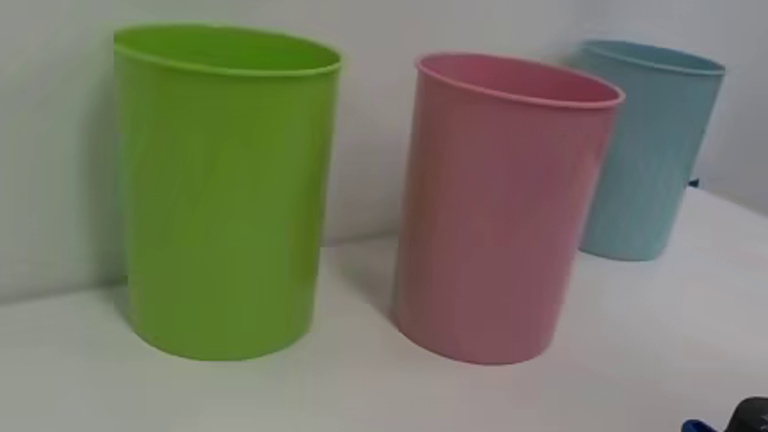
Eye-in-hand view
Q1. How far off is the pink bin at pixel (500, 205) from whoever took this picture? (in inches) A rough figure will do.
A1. about 21 in

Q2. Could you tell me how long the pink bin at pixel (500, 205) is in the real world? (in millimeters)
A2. about 272 mm

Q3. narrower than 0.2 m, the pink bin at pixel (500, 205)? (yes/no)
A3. yes

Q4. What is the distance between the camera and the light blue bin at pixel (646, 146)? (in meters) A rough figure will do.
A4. about 0.75 m

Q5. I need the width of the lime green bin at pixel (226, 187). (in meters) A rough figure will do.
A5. about 0.15 m

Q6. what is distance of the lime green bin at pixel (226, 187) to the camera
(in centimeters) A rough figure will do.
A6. about 48 cm

